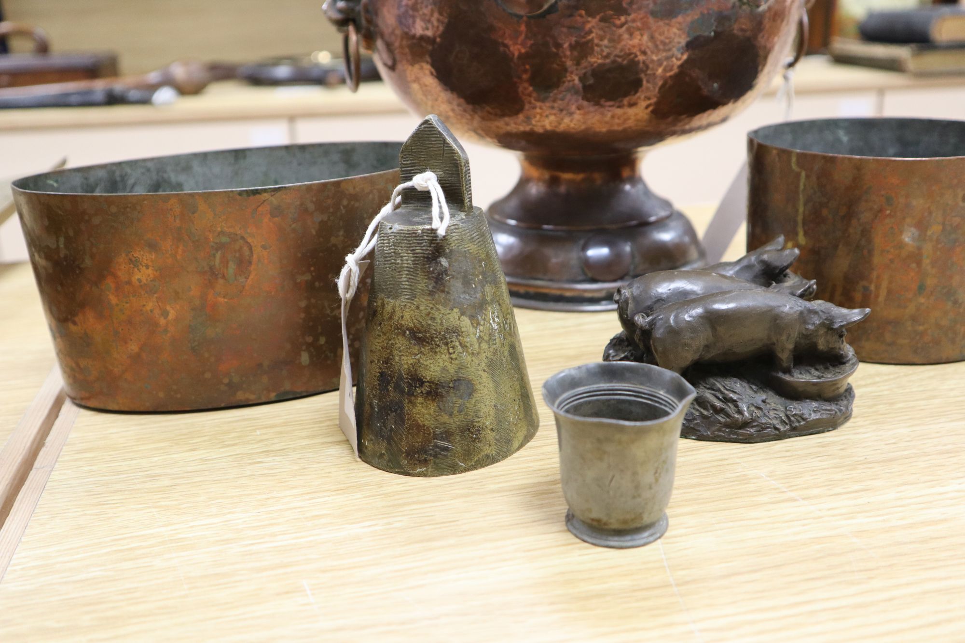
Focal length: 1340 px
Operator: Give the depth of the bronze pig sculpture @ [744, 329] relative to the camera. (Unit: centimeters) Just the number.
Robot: 62.4
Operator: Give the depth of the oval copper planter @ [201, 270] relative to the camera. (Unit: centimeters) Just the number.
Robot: 66.1
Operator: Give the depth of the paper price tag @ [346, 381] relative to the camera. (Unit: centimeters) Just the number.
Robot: 63.7
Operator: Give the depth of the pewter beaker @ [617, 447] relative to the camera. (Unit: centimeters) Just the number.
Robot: 54.2
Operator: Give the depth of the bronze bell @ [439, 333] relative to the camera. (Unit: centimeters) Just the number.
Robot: 59.9
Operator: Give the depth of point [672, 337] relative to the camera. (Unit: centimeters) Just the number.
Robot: 62.2
